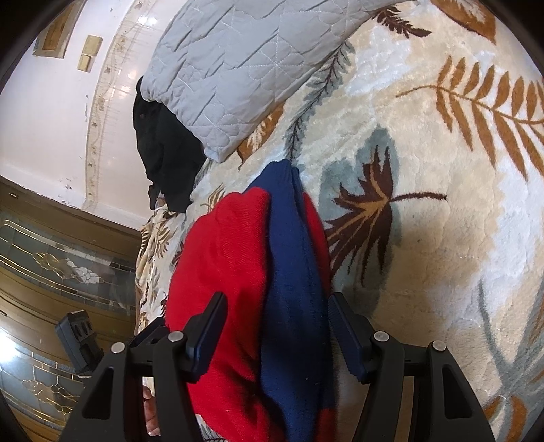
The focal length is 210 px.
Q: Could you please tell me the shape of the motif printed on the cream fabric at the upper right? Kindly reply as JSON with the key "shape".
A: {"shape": "leaf"}
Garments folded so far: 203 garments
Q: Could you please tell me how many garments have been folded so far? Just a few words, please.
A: 203 garments
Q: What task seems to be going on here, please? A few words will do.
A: Folding or handling a garment
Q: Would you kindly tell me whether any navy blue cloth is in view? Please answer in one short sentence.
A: Yes, there is navy blue cloth in view.
Q: How far is the red garment at column 221, row 278 from where the picture was taken (m)?
A: 0.155 m
